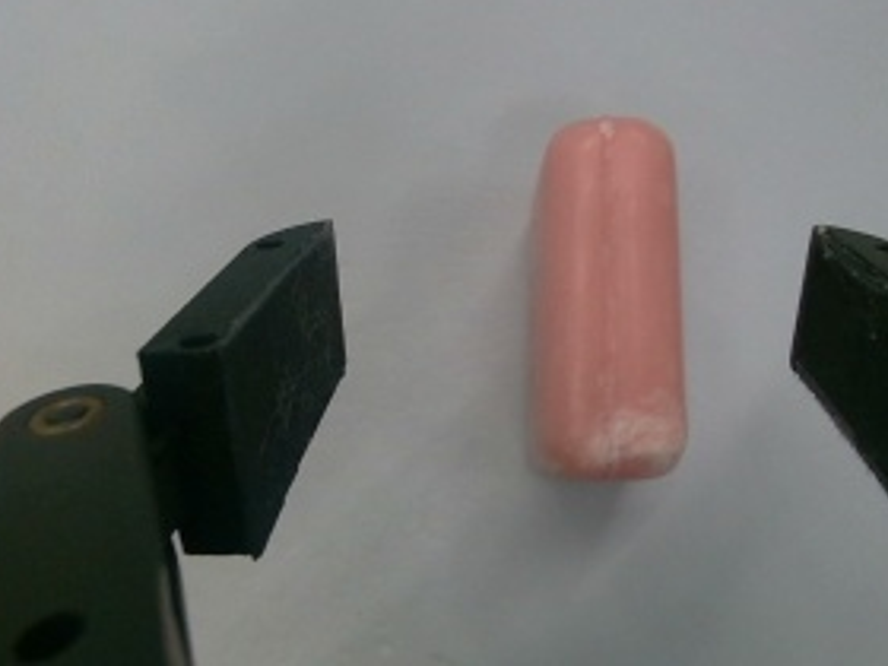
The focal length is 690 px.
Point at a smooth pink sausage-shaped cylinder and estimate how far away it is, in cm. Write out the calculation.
Location: (607, 417)
Endpoints: (610, 118), (610, 477)
Apparent size = 477 − 118 = 359 px
Real size ≈ 7.7 cm
Distance = focal length × real size / apparent size = 690 × 7.7 / 359 = 14.8 cm
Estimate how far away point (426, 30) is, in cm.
21.5
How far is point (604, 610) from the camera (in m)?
0.173
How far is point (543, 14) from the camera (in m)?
0.218
